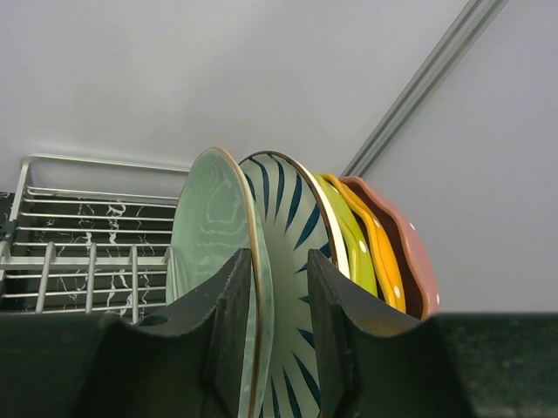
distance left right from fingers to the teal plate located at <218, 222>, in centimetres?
4.0 left
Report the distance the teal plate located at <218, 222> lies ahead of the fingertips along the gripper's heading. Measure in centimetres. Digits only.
5.7
